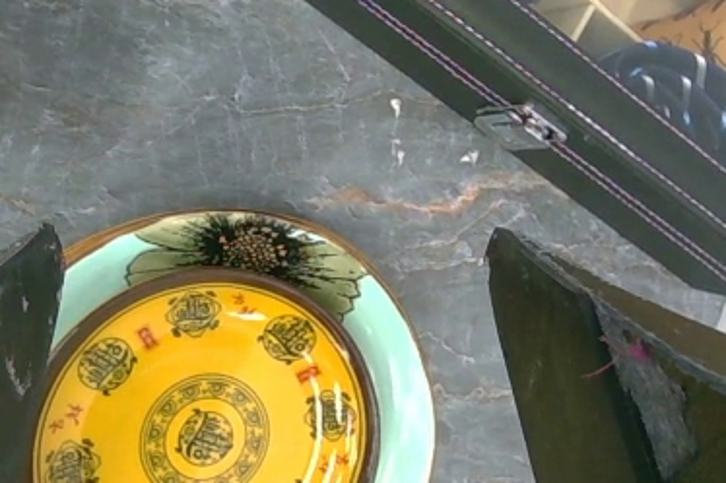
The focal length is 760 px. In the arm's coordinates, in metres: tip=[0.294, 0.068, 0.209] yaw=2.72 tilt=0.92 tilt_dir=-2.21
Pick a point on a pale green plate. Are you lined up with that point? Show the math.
Pale green plate: pixel (280, 247)
Spot straight below the gripper: (158, 201)
Offset right in the image ≈ 0.048 m
Offset up in the image ≈ -0.019 m
Image right, in the arm's axes = (cos(yaw), sin(yaw)) = (cos(2.72), sin(2.72)) = (-0.912, 0.409)
Image up, in the arm's axes = (-sin(yaw), cos(yaw)) = (-0.409, -0.912)
Move = offset right * image right + offset up * image up = 0.048 * (-0.912, 0.409) + (-0.019) * (-0.409, -0.912) = (-0.036, 0.037) m
New position = tip + move = (0.294, 0.068) + (-0.036, 0.037) = (0.258, 0.105) m
Distance to move = sqrt((-0.036)^2 + 0.037^2) = 0.052 m
Lined up (within 0.02 m)? 0.052 >= 0.02, so no
